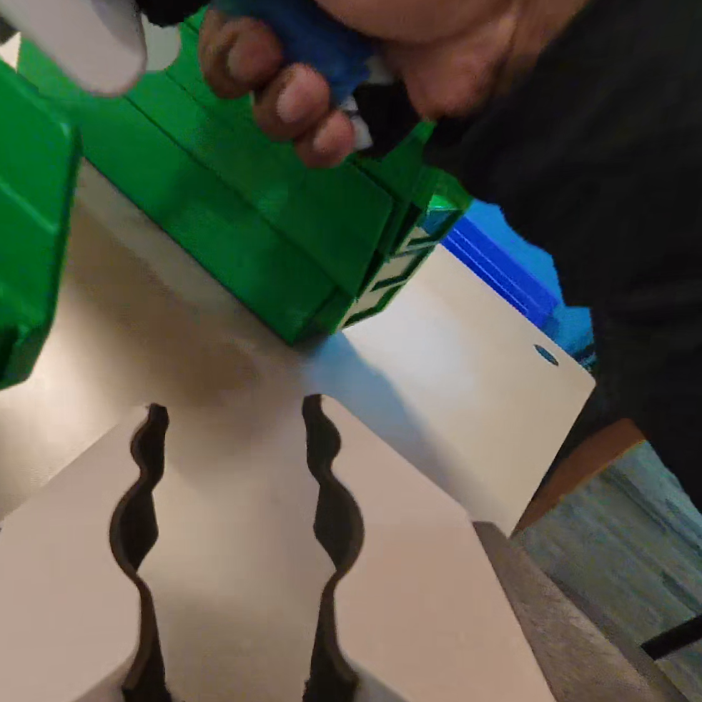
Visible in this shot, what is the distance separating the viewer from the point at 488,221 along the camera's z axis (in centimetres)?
107.2

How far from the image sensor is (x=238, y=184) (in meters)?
0.343

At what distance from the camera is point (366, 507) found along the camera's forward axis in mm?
96

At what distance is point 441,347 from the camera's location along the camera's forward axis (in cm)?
53.0

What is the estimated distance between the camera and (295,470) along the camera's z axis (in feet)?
0.888

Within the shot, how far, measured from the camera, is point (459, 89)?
203 millimetres

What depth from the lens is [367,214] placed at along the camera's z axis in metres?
0.318

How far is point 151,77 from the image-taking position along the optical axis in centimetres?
34.7

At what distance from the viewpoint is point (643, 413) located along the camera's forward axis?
260 millimetres
